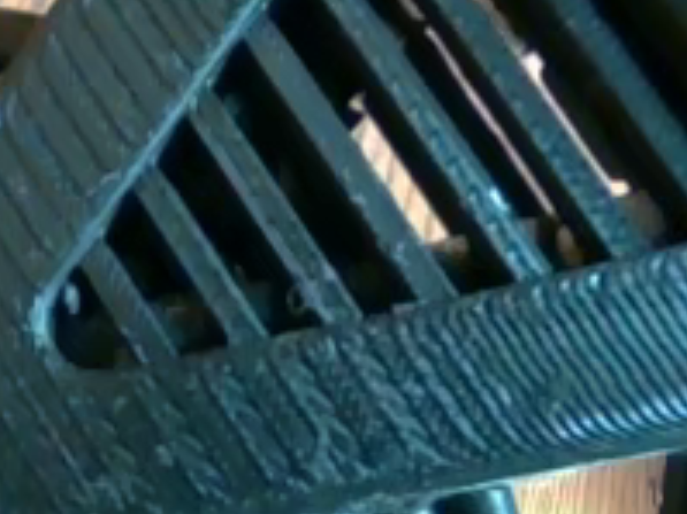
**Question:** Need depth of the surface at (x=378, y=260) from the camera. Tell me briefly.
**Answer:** The camera is 0.063 meters from the surface at (x=378, y=260).

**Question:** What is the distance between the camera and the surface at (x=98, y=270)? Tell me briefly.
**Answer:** Its depth is about 0.061 meters.

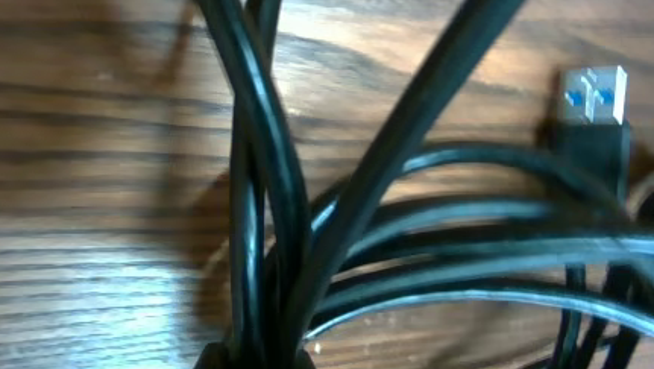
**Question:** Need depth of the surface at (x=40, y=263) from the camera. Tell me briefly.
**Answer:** The camera is 0.093 meters from the surface at (x=40, y=263).

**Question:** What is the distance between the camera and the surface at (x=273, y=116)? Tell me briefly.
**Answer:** Its depth is about 0.075 meters.

